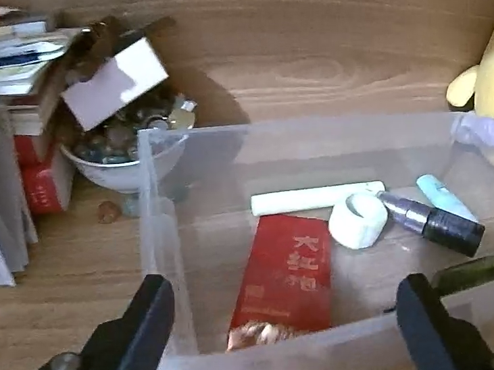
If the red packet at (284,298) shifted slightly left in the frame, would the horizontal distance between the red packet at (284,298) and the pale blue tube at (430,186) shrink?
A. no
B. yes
A
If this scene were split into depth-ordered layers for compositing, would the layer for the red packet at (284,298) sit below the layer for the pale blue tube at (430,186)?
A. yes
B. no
B
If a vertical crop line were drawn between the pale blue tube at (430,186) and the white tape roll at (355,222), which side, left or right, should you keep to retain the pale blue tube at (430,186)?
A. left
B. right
B
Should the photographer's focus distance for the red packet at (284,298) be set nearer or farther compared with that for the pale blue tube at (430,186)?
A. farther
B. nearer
B
